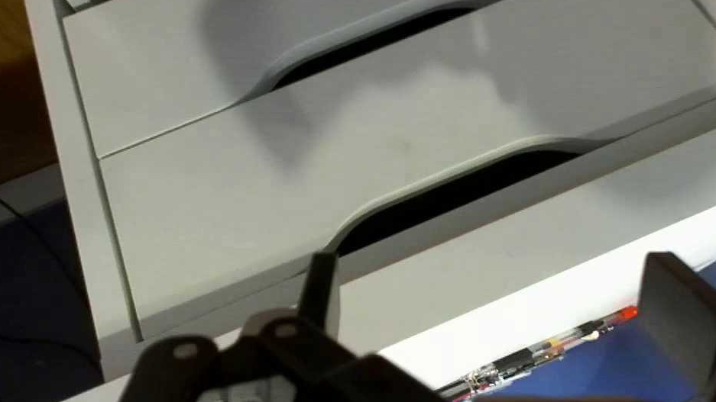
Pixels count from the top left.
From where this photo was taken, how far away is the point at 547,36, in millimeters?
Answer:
300 mm
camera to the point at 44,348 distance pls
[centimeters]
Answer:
105.0 cm
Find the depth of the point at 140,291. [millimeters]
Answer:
270 mm
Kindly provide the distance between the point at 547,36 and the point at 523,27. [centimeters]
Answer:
1.4 cm
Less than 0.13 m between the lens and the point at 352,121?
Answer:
no
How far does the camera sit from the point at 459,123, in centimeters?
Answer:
28.4 cm
